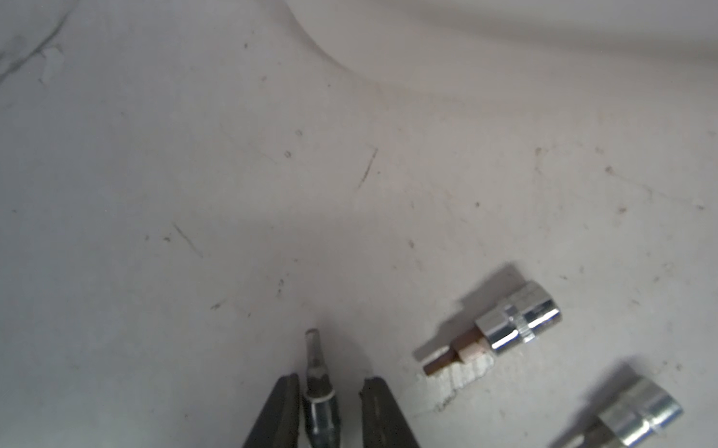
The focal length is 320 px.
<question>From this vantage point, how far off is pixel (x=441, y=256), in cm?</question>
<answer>9.7</answer>
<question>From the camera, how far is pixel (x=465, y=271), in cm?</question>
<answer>9.8</answer>
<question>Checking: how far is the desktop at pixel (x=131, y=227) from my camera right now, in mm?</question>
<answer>91</answer>
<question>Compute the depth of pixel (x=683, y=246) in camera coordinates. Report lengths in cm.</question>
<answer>10.1</answer>
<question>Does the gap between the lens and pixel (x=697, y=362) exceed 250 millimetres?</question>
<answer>no</answer>
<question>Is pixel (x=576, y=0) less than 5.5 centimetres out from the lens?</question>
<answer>no</answer>
